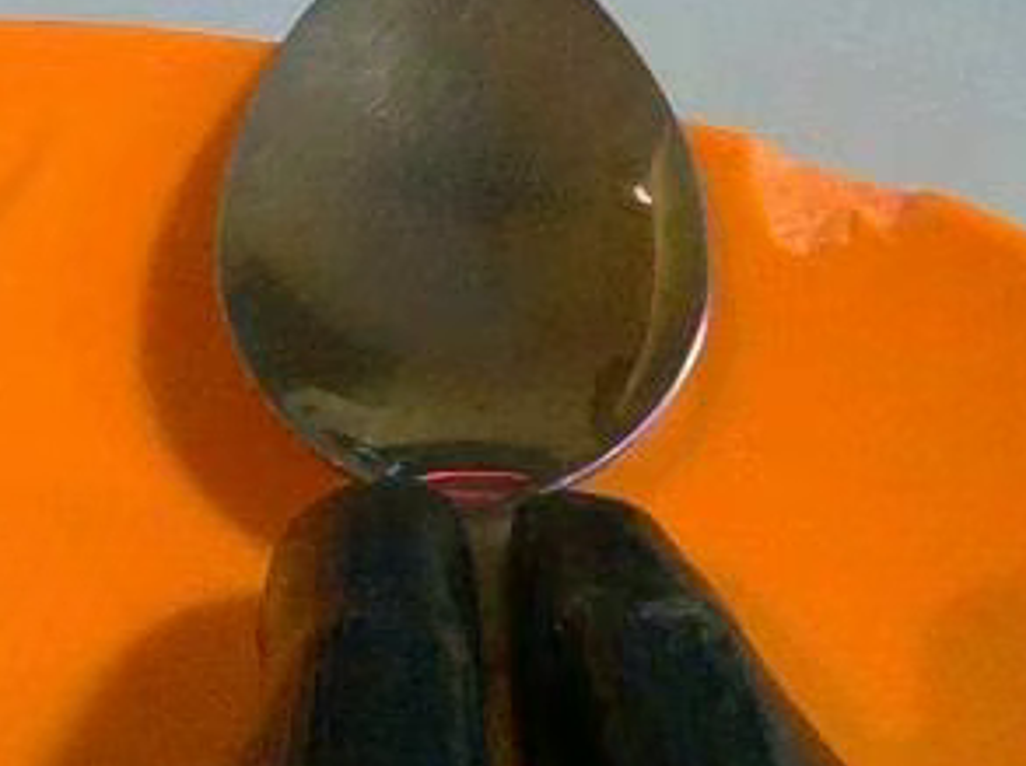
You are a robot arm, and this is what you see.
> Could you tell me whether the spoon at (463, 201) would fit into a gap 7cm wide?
yep
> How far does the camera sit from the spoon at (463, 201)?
Depth: 11.6cm.
